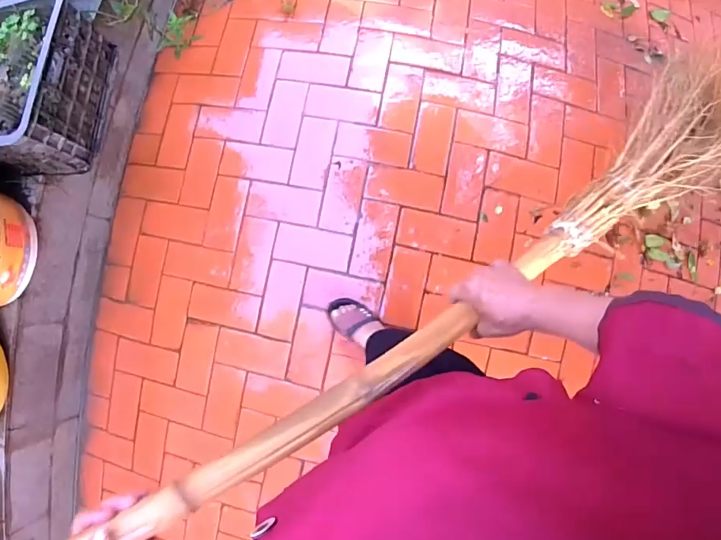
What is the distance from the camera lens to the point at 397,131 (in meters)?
1.235

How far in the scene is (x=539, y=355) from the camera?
3.823ft

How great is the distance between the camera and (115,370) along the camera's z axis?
123.3 centimetres

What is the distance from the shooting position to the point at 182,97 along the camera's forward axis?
1264mm

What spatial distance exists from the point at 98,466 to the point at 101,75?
3.580 ft

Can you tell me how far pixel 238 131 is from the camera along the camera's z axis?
49.24 inches

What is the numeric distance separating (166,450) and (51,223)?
0.680 metres

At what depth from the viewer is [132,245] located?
1247mm

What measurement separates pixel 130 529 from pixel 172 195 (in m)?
1.073

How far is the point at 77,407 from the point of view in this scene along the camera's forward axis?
3.938ft

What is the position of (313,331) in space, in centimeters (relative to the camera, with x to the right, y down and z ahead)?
(-12.2, 16.3, 127.0)

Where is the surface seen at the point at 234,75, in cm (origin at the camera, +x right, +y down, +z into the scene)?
(-34.0, -55.2, 125.8)

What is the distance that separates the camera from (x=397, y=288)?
1.200 metres

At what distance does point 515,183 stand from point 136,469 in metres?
1.304

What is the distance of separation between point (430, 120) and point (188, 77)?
688mm

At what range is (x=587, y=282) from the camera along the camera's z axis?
117.0 cm

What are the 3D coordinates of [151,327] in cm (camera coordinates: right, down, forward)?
(-56.6, 15.3, 123.3)
